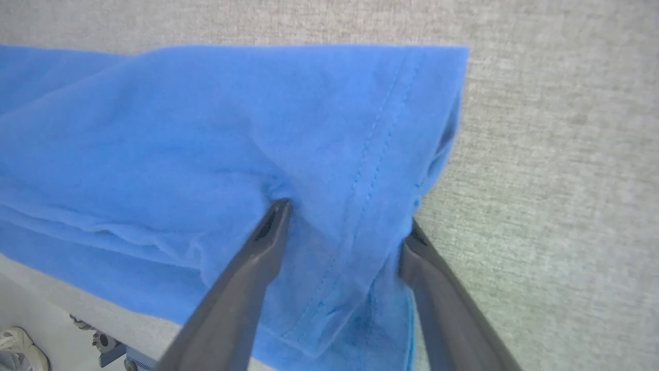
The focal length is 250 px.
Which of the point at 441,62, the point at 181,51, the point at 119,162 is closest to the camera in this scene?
the point at 441,62

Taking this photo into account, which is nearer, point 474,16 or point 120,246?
point 474,16

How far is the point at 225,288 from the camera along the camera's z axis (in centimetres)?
6.5

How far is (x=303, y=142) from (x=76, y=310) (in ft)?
0.77

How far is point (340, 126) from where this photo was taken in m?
0.09

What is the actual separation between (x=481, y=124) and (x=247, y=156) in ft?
0.29

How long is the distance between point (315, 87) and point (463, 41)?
0.05 m

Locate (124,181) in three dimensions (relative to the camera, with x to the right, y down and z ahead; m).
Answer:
(-0.105, -0.002, 0.127)

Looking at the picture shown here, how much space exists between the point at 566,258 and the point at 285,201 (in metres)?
0.10

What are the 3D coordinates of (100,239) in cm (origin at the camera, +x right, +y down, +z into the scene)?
(-12.7, 3.1, 13.6)

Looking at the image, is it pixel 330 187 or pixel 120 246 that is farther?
pixel 120 246

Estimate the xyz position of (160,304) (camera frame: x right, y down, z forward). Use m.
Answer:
(-0.090, 0.064, 0.132)

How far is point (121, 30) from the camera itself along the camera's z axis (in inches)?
5.00

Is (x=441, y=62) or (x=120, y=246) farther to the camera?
(x=120, y=246)

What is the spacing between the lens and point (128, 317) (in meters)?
0.16

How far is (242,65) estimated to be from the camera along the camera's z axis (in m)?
0.10

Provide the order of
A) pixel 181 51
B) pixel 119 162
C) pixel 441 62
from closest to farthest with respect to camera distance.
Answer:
1. pixel 441 62
2. pixel 181 51
3. pixel 119 162

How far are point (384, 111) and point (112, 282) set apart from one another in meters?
0.17

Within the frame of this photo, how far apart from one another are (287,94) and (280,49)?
1.7 cm

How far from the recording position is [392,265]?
9.0 cm

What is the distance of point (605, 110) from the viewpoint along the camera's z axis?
2.98 inches

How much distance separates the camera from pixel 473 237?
90 millimetres

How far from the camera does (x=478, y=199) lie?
8.8cm
